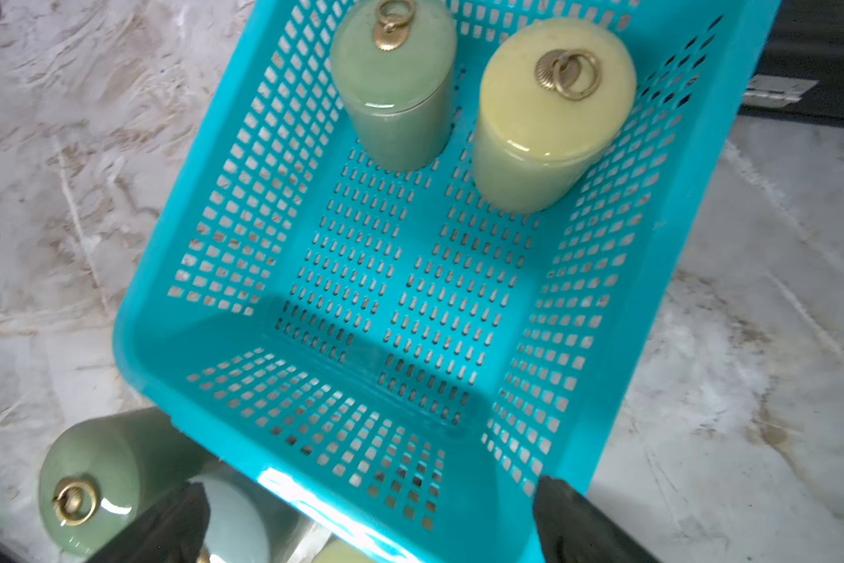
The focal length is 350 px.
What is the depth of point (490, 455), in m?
0.225
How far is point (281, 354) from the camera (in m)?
0.279
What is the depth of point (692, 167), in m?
0.160
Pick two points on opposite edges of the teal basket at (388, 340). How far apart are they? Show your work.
Real size ≈ 25.8 cm
Edge pixels: (200, 129), (656, 310)
Size in the image = √((656 − 200)² + (310 − 129)²) = 491 px
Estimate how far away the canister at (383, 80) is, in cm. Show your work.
Real size ≈ 7.2 cm
Edge pixels: (334, 80), (451, 80)
Size in the image = 451 − 334 = 117 px
Depth = focal length × real size ÷ size in the image = 350 × 7.2 ÷ 117 = 21.5 cm
